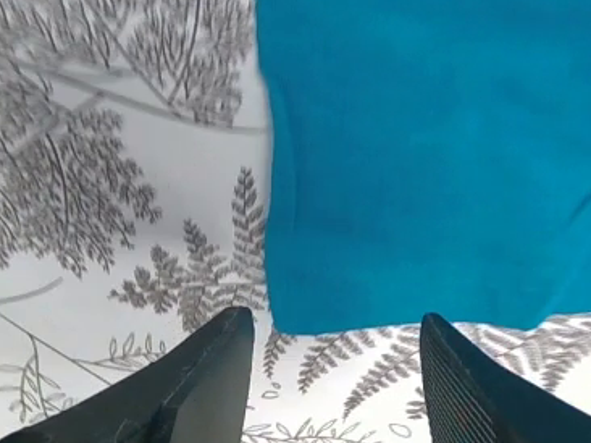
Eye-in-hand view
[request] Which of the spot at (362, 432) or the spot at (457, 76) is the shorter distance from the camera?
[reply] spot at (457, 76)
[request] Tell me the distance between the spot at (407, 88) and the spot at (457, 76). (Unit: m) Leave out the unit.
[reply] 0.012
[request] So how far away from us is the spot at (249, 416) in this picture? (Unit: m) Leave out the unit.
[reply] 0.201
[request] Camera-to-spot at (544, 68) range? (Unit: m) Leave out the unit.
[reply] 0.140
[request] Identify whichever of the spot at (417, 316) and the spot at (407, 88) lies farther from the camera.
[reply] spot at (417, 316)
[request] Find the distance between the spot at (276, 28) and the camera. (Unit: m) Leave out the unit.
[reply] 0.142
